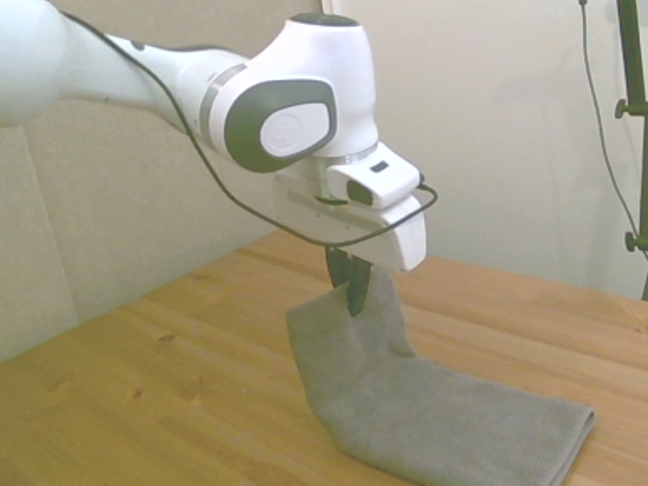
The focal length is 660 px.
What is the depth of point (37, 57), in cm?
44.5
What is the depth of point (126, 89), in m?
0.604
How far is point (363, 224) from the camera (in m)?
0.684
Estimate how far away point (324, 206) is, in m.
0.719
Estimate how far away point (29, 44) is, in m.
0.438
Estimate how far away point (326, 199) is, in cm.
68.7
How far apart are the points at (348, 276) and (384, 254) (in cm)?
8.6
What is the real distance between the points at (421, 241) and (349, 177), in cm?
10.0
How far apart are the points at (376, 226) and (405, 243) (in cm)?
4.0
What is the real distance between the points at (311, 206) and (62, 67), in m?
0.318
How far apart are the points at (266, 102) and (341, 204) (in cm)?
16.5
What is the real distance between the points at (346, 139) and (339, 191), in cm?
5.3
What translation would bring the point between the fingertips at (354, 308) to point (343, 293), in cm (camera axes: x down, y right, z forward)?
-2.1, -1.3, -1.5
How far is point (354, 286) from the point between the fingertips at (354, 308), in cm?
4.7
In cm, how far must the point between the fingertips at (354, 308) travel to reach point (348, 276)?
5.5
